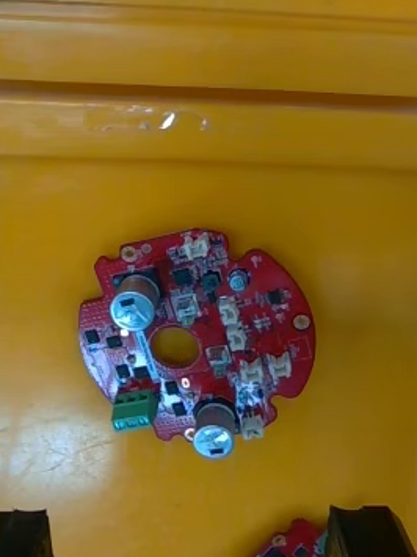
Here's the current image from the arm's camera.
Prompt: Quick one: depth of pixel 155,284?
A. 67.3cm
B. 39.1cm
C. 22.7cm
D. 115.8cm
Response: C. 22.7cm

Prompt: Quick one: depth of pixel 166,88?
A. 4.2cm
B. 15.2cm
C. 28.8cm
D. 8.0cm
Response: B. 15.2cm

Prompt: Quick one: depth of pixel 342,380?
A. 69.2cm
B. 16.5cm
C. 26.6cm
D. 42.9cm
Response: C. 26.6cm

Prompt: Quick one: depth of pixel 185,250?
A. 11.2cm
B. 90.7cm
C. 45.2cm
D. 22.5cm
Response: D. 22.5cm

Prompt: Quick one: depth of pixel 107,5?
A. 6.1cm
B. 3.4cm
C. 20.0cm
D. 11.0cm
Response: C. 20.0cm

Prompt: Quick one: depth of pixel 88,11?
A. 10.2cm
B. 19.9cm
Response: B. 19.9cm

